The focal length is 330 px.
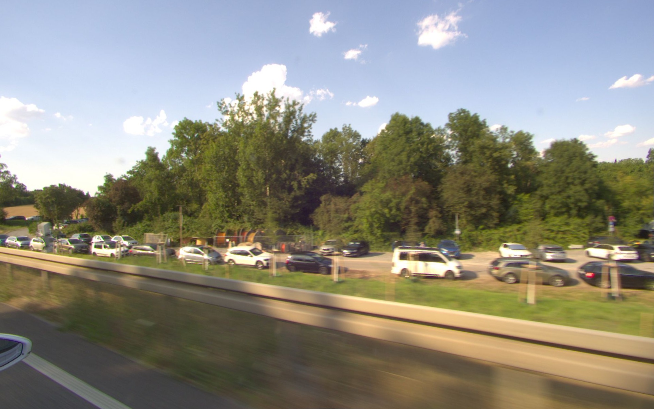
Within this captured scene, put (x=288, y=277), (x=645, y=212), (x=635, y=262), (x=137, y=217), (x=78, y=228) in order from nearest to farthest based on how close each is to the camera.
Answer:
(x=288, y=277), (x=635, y=262), (x=645, y=212), (x=137, y=217), (x=78, y=228)

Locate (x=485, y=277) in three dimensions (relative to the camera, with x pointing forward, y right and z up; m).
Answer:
(23.88, 11.28, -4.61)

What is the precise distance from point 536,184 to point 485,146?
876 centimetres

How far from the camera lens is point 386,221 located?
39300 millimetres

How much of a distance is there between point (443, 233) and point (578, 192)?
1722 cm

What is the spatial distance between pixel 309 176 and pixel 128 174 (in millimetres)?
41224

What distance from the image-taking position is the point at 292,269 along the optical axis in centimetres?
2631

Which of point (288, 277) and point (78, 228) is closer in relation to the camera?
point (288, 277)

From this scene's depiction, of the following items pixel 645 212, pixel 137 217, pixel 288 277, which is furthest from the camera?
pixel 137 217

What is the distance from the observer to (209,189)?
51938 mm

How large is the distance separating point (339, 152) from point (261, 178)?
20927 mm

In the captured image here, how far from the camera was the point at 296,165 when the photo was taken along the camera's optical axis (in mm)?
46656

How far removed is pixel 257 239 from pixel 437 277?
21532mm

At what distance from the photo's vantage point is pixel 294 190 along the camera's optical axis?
150 ft

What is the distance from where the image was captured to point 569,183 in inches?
1608

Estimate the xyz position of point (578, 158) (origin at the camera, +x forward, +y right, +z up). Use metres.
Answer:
(40.96, 30.78, 6.12)

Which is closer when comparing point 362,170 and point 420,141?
point 420,141

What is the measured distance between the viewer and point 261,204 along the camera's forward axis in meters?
44.8

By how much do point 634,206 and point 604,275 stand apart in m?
29.9

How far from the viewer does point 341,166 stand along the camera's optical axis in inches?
2782

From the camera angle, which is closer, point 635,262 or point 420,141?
point 635,262

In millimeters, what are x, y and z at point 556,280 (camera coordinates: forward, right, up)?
(21255, 14547, -4251)

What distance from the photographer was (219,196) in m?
46.2
